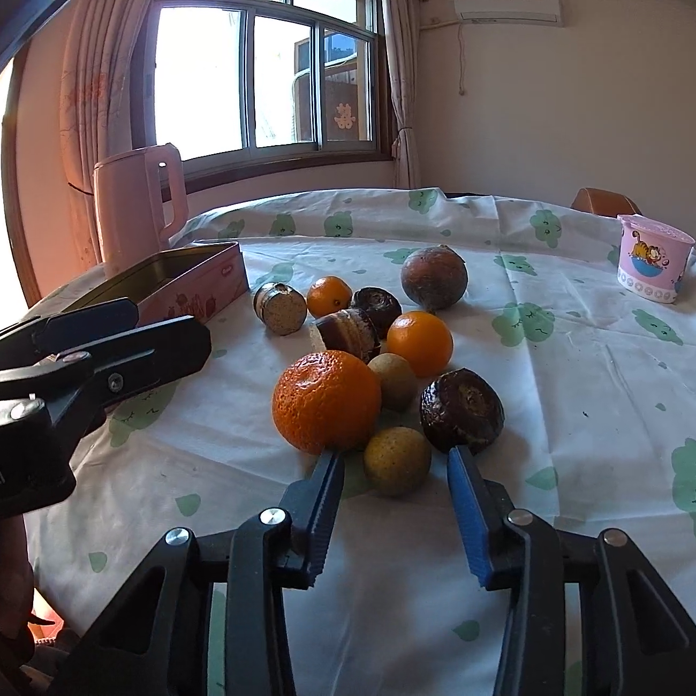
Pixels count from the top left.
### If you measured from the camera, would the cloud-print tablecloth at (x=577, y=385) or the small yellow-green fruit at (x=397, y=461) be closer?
the small yellow-green fruit

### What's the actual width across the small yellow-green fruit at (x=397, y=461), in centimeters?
2.5 cm

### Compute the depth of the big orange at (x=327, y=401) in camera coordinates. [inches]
4.6 in

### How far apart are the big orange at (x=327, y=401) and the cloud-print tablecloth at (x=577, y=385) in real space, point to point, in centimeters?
14.1 cm

